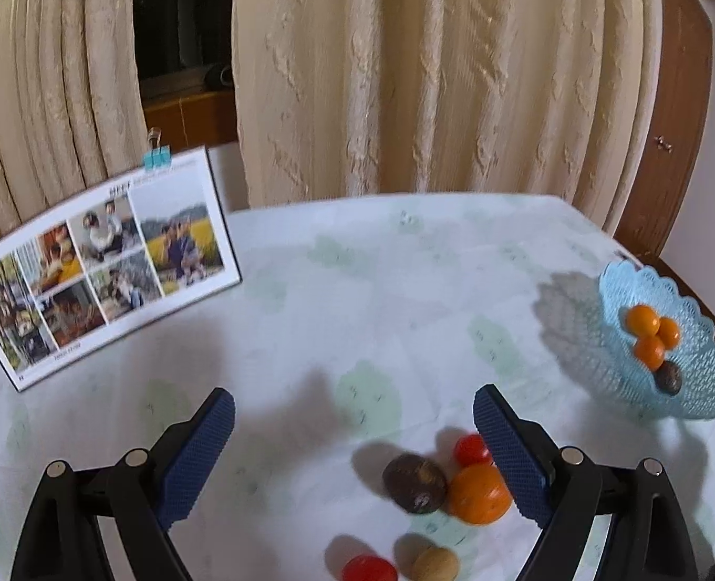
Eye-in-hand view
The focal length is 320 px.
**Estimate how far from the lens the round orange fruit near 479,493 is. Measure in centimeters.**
14.0

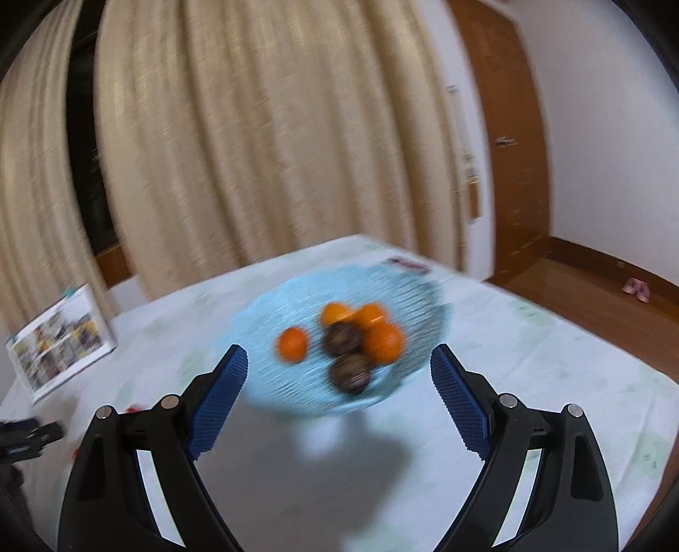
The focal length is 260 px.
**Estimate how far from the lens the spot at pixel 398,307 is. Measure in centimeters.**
28.0

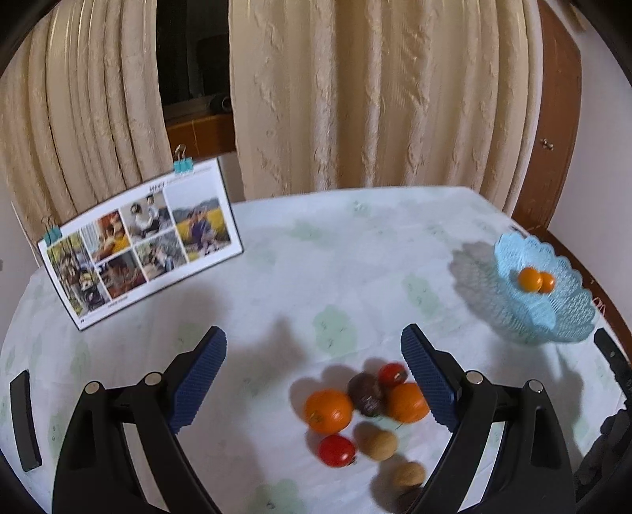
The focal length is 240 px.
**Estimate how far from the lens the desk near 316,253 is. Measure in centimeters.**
34.5

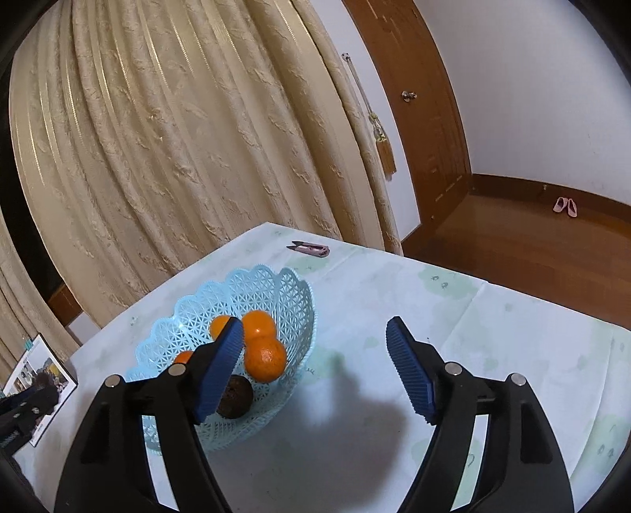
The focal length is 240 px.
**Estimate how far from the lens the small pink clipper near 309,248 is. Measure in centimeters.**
37.9

